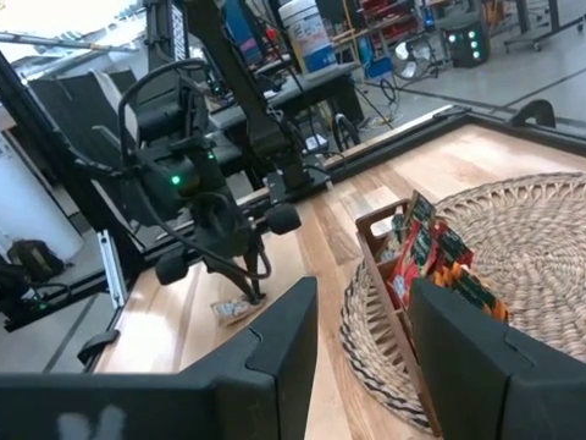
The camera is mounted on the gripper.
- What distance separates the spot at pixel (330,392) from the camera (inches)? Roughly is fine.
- about 14in
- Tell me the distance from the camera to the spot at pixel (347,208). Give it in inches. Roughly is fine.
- about 26in
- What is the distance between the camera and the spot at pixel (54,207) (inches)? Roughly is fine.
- about 157in
